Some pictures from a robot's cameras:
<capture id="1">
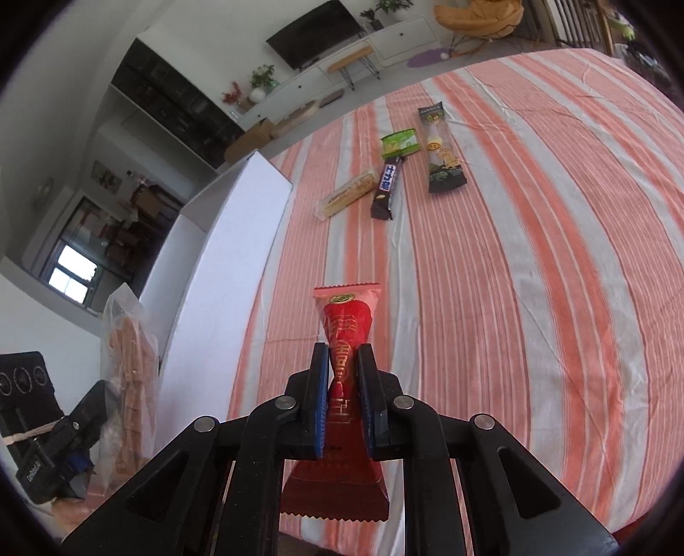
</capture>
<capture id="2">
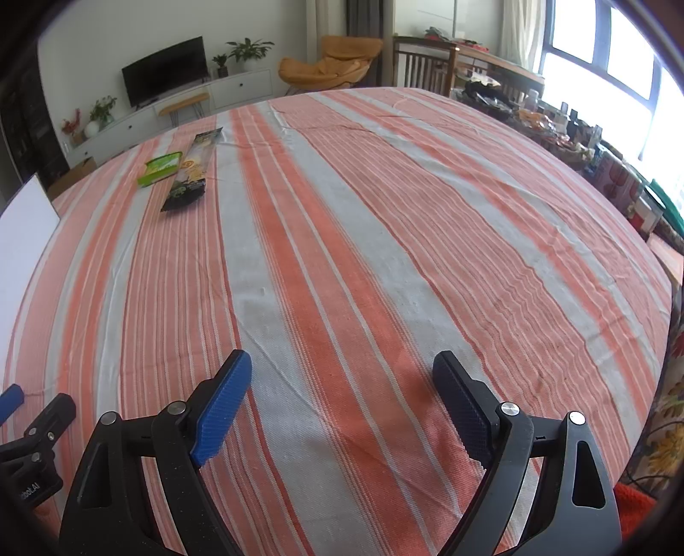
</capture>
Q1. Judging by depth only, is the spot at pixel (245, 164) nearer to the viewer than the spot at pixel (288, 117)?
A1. Yes

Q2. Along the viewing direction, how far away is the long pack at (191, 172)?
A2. 0.222 metres

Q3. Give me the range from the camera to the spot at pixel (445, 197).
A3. 0.205 metres

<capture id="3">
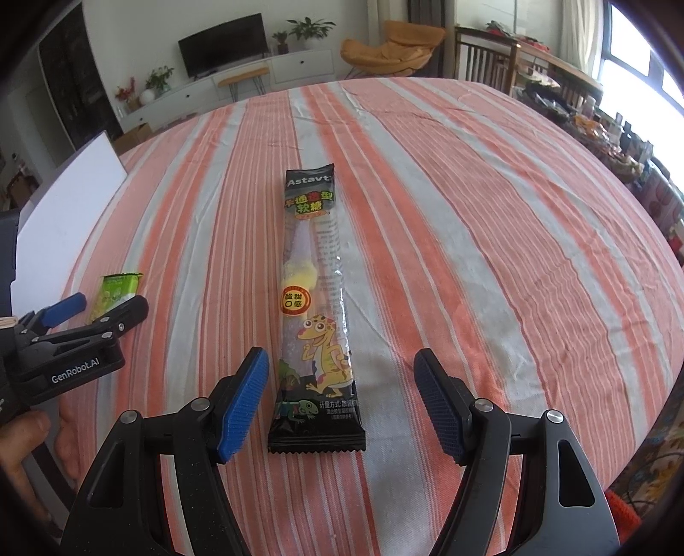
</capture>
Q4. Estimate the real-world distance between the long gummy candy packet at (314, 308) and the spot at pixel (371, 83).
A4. 0.524 metres

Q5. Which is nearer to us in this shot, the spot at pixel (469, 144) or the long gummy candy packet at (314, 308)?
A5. The long gummy candy packet at (314, 308)

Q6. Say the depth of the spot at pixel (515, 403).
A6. 0.108 metres

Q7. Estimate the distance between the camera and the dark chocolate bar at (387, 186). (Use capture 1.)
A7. 0.295 metres

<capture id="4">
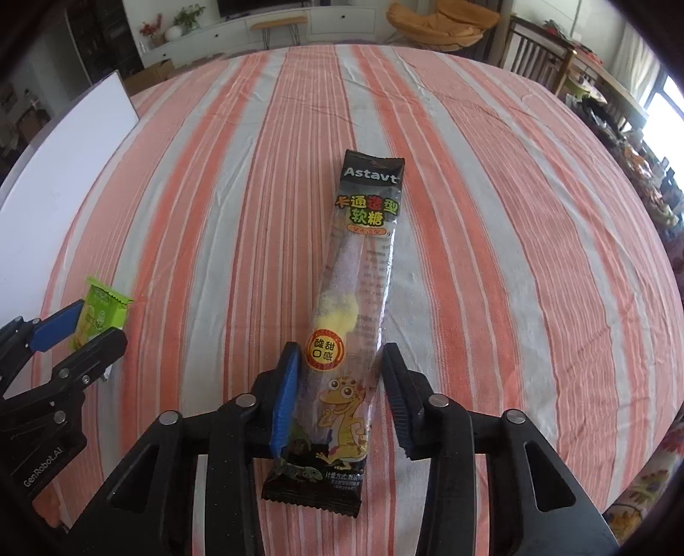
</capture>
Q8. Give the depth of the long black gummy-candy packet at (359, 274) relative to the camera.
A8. 0.125 metres

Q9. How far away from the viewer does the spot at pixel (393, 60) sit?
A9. 0.303 metres

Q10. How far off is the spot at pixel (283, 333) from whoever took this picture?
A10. 0.134 metres

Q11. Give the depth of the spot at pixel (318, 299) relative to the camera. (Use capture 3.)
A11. 0.141 metres

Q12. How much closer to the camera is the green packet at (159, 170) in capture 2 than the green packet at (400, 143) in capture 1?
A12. 0.087 metres

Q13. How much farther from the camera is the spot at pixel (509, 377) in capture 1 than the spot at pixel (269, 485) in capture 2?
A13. 0.068 metres

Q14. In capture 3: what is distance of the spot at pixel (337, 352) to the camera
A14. 0.124 metres

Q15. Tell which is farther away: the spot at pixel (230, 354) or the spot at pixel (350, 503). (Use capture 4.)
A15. The spot at pixel (230, 354)

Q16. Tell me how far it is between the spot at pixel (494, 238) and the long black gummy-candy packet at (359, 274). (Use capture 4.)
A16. 0.107 metres

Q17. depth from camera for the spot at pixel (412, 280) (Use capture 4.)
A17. 0.146 metres

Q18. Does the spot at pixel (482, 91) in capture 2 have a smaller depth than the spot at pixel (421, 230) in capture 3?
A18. No

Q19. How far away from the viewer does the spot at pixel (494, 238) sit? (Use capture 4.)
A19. 0.158 metres

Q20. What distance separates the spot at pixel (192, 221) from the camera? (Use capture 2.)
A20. 0.194 metres

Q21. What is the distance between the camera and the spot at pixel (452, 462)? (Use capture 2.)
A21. 0.089 metres

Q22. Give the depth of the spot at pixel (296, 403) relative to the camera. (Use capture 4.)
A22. 0.100 metres

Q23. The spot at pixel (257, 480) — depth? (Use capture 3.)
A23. 0.100 metres

